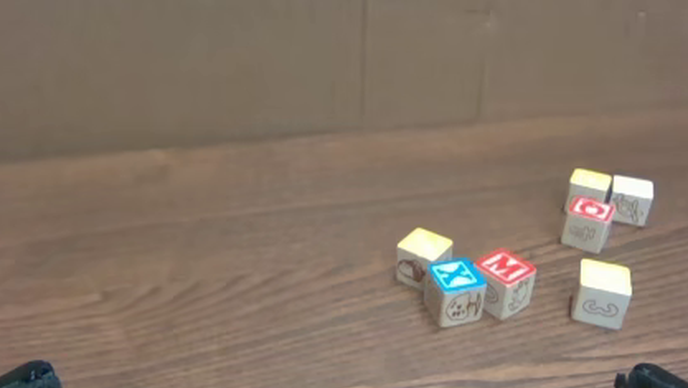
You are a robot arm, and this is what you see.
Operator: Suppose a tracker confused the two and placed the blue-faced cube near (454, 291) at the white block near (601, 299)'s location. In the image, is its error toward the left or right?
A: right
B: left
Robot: A
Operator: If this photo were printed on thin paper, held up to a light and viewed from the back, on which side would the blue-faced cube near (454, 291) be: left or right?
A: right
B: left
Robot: B
